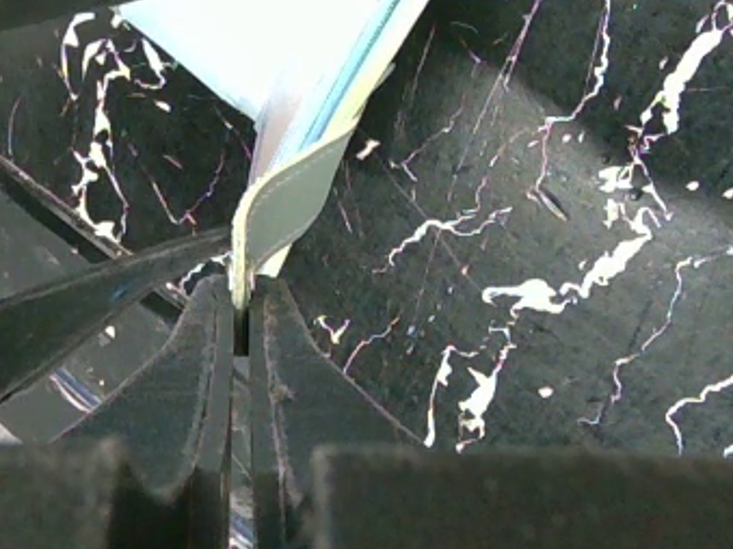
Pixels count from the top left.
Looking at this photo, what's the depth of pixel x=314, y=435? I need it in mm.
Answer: Approximately 83mm
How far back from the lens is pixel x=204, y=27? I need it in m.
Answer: Approximately 0.251m
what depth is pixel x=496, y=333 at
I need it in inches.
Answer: Approximately 10.1in
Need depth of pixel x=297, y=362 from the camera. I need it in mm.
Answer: Approximately 104mm
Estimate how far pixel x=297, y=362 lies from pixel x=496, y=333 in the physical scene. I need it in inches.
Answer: Approximately 6.3in
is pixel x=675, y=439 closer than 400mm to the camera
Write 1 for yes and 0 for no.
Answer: 1
